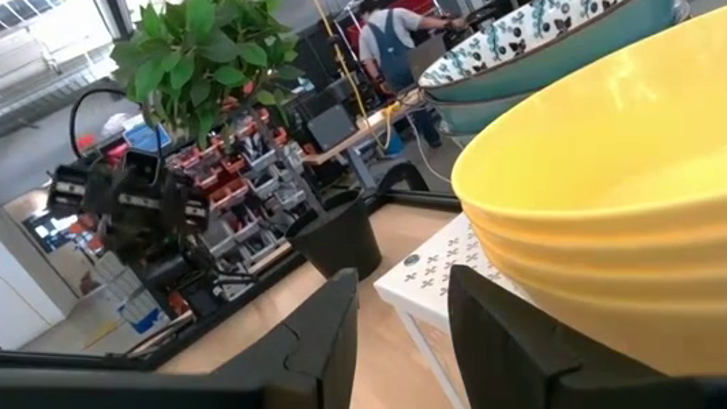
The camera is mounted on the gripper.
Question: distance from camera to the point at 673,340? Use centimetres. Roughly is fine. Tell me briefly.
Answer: About 8 centimetres.

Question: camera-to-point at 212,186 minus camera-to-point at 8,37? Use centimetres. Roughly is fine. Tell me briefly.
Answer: -120 centimetres.

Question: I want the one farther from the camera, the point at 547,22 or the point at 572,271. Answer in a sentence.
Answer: The farther one is the point at 547,22.

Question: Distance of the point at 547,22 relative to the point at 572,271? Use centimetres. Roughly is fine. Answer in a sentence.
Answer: My estimate is 21 centimetres.

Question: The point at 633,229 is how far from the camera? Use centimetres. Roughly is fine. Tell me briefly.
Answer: Roughly 7 centimetres.

